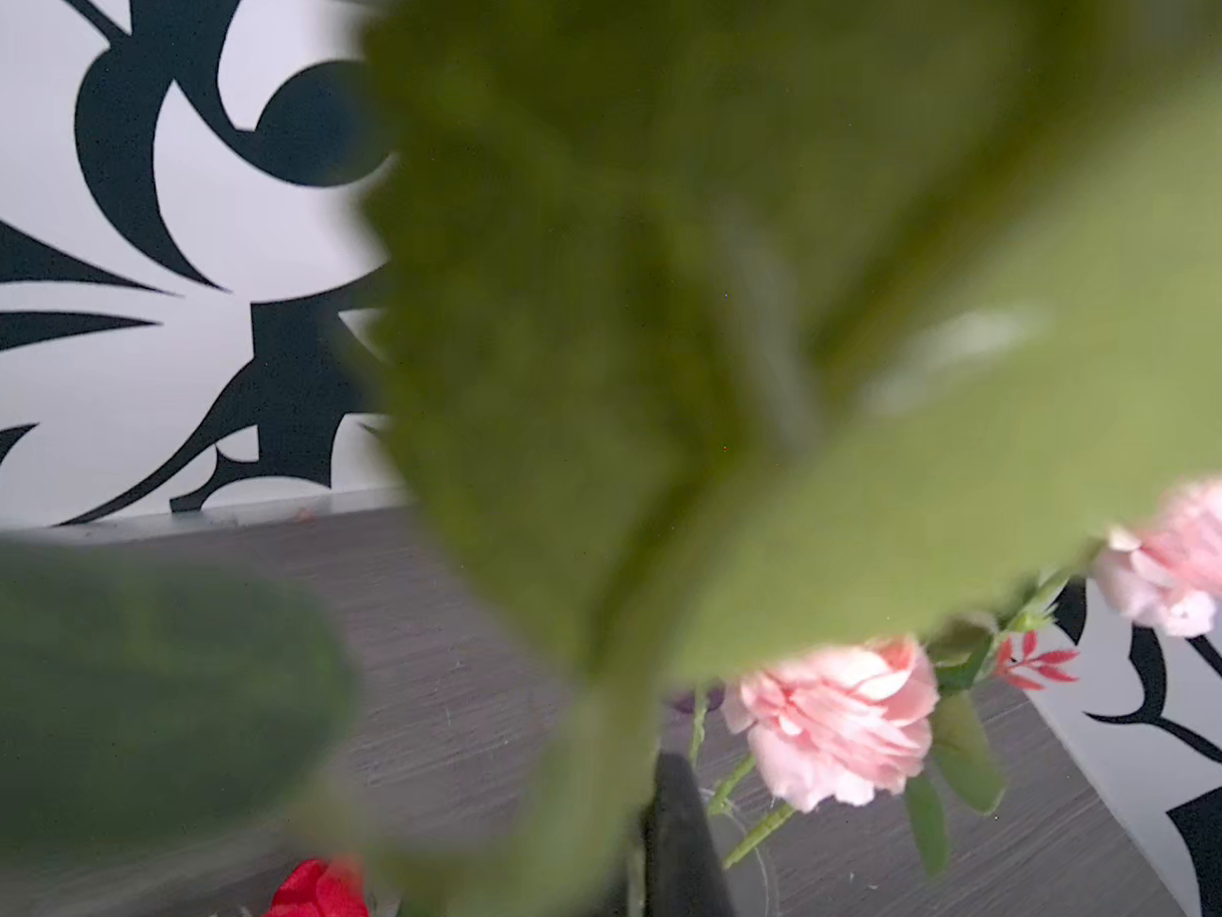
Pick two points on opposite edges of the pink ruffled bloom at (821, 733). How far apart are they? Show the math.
Physical size ~ 5.9 cm
Edge pixels: (754, 757), (937, 694)
Size in pixels = sqrt((937 - 754)**2 + (757 - 694)**2) = 194 px
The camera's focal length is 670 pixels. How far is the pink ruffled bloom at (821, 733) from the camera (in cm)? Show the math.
Depth = focal length * physical size / size in pixels = 670 * 5.9 / 194 = 20.4 cm
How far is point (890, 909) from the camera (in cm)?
50.2
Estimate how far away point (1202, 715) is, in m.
0.617
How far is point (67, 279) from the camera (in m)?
0.413
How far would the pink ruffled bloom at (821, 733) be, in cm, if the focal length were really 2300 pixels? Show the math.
Depth = focal length * physical size / size in pixels = 2300 * 5.9 / 194 = 69.9 cm
